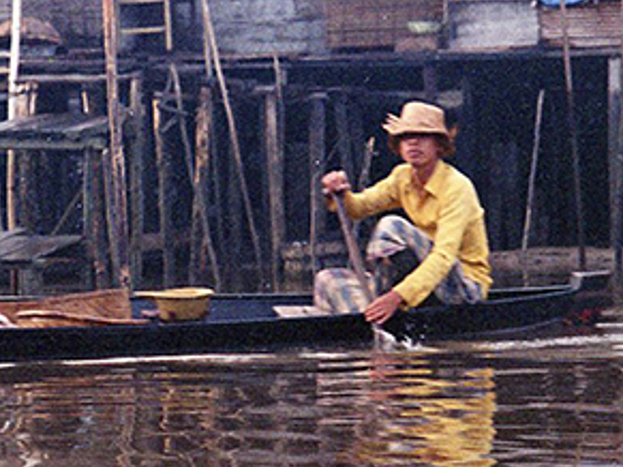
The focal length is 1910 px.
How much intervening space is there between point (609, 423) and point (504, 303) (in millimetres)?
3072

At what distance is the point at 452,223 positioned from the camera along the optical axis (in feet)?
32.7

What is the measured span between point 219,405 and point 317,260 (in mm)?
9694

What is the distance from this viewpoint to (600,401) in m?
8.12

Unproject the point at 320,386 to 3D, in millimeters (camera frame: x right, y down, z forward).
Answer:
(39, 702, 8808)

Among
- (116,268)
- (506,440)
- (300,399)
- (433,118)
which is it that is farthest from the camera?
(116,268)

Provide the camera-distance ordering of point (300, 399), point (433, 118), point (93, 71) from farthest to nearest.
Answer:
1. point (93, 71)
2. point (433, 118)
3. point (300, 399)

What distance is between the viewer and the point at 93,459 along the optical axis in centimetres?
677

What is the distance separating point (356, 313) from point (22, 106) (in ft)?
26.9

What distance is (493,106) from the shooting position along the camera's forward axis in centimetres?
2079

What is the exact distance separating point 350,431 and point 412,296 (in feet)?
8.42

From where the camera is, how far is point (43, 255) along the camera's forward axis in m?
12.8

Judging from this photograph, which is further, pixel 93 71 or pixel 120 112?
pixel 93 71

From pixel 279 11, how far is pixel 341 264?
3020 mm

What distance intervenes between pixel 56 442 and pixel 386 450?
1.26 meters

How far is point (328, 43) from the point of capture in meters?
19.7

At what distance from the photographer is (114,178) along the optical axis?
13695 millimetres

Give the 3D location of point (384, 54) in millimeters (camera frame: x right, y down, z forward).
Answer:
(730, -1794, 19220)

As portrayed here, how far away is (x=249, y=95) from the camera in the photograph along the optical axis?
58.7 feet

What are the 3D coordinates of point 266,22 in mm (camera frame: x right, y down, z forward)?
(-467, -2196, 19879)

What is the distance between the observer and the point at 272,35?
1989 cm

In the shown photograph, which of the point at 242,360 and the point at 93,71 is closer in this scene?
the point at 242,360

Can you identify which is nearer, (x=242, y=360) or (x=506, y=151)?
(x=242, y=360)
